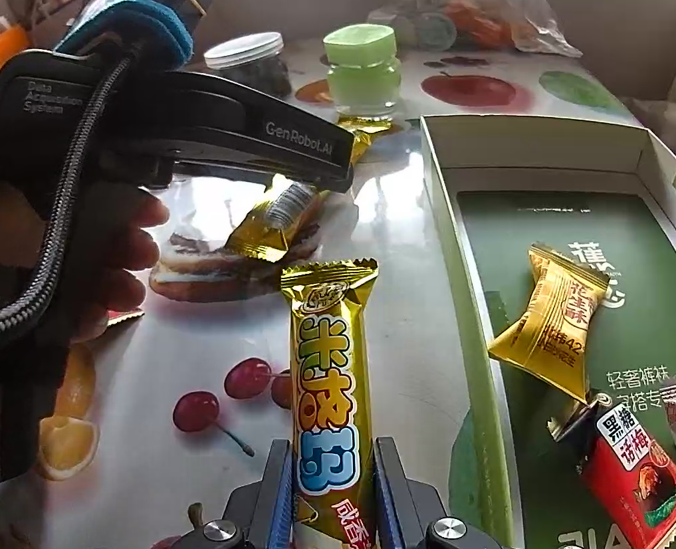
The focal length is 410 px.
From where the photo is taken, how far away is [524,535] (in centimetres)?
9.8

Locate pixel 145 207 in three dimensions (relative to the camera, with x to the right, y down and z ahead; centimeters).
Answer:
(-6.8, -2.6, 13.3)

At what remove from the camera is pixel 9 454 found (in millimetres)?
91

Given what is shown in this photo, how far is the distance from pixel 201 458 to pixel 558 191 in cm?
22.0

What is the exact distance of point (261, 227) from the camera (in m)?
0.189

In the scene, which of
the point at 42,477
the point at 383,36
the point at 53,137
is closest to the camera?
the point at 53,137

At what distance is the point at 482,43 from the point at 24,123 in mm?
464

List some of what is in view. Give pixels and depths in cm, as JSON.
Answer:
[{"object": "green-and-white box", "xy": [470, 318], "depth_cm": 12.7}, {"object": "red packet", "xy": [633, 478], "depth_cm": 8.5}, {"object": "gold pouch", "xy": [553, 318], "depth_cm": 12.1}]

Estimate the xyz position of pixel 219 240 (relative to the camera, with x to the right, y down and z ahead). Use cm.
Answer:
(-6.4, -2.0, 21.7)

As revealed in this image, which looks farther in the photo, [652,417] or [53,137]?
[652,417]

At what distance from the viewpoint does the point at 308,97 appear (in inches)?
13.47

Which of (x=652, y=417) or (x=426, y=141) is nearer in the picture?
(x=652, y=417)

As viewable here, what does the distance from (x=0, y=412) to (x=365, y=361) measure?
11.7cm

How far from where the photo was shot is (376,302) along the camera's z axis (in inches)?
6.76

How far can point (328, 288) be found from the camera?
133 millimetres

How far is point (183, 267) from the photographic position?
0.208m

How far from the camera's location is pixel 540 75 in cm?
33.8

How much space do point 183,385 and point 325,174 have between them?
10.2 centimetres
